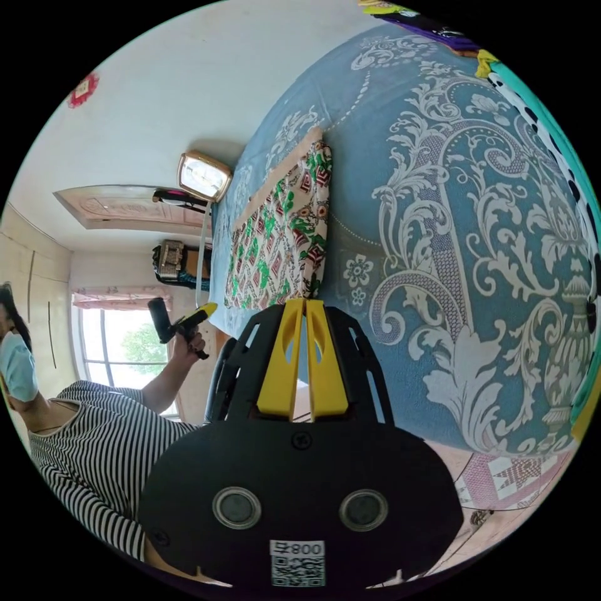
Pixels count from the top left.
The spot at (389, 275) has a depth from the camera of 21.3 centimeters.
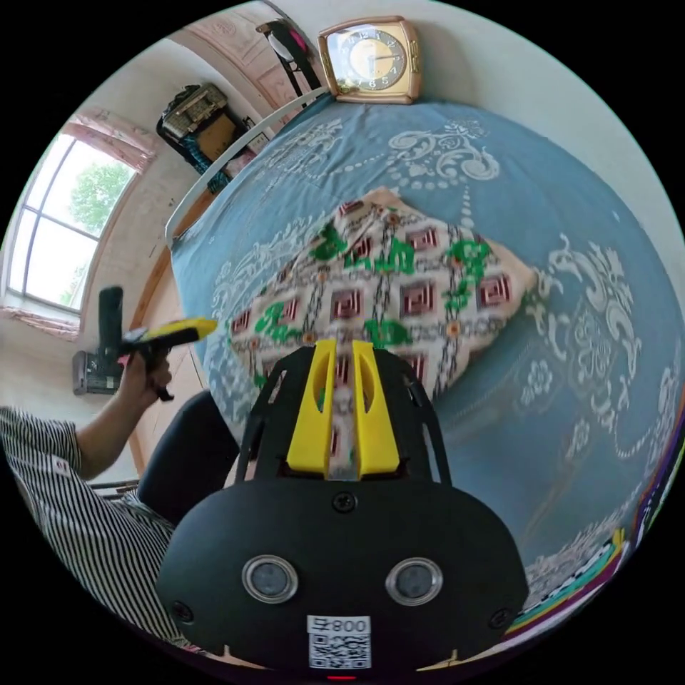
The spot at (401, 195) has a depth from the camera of 35.1 centimeters.
